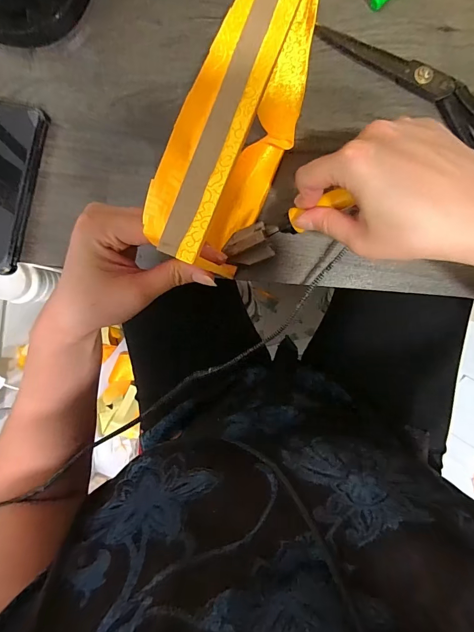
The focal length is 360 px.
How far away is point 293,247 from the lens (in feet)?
1.129

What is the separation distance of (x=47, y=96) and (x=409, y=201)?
14.32 inches

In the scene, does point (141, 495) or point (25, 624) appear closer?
point (25, 624)

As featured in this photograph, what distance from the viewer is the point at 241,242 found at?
12.75 inches

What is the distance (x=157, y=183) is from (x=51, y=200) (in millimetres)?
239

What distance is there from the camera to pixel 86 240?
0.744 ft

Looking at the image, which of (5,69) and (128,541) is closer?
(128,541)

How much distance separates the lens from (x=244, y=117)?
17.7 centimetres

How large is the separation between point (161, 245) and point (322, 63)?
275 mm

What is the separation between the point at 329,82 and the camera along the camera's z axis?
1.083 feet

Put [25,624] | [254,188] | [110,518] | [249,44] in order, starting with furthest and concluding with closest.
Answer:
1. [254,188]
2. [110,518]
3. [25,624]
4. [249,44]

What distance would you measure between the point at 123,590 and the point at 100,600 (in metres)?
0.013

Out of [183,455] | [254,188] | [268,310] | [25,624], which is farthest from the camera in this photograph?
[268,310]

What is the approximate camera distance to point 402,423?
17.46 inches

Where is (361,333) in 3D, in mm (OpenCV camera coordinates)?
(159, 21, 464)

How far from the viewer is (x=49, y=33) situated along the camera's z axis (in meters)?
0.334

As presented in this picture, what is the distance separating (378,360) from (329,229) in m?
0.253

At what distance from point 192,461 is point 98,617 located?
0.102m

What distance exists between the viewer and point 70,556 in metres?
0.232

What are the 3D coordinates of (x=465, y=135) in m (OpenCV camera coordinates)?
(0.201, -0.160, 0.312)

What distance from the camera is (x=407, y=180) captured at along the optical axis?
19.8cm

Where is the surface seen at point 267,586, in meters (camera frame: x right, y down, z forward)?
(0.016, 0.137, 0.192)
